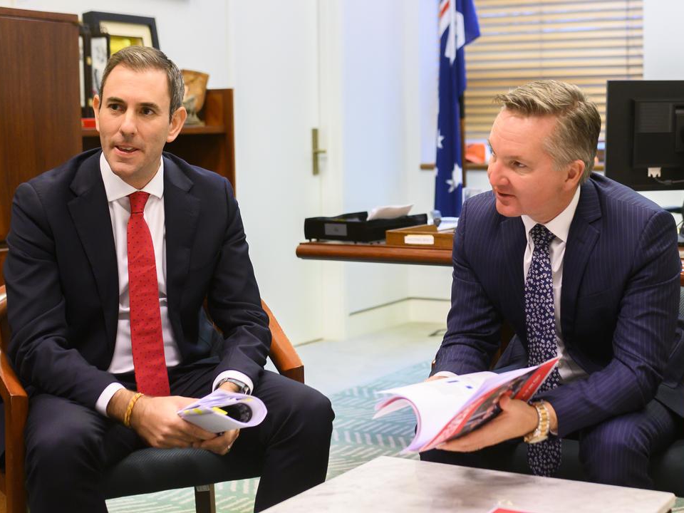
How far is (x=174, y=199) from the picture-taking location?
92.6 inches

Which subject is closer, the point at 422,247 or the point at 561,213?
the point at 561,213

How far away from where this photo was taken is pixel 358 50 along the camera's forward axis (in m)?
5.88

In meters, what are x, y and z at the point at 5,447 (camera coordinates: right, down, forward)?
(-0.70, 0.40, 2.09)

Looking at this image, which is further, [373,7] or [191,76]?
[373,7]

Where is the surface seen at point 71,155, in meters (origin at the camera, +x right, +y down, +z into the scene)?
(-0.87, -0.32, 3.22)

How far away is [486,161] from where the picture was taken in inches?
251

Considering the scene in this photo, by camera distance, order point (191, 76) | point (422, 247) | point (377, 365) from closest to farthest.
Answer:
point (422, 247) → point (191, 76) → point (377, 365)

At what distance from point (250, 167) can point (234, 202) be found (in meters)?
2.78

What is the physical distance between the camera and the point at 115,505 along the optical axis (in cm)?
316

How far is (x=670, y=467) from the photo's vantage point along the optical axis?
1.99m

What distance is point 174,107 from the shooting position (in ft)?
7.75

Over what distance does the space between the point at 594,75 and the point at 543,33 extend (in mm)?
417

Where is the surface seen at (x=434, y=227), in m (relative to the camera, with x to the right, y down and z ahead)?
(0.34, -0.11, 3.73)

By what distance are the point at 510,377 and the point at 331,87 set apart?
13.7 ft

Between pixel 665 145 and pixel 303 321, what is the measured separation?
8.89 ft

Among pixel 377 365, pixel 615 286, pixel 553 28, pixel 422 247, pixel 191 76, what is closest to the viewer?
pixel 615 286

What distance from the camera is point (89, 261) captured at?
2.25 metres

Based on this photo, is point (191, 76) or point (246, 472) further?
point (191, 76)

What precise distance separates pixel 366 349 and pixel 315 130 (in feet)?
4.17

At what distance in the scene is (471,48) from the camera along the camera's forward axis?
21.2 ft

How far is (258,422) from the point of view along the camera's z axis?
2.02m

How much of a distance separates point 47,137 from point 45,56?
0.25 m
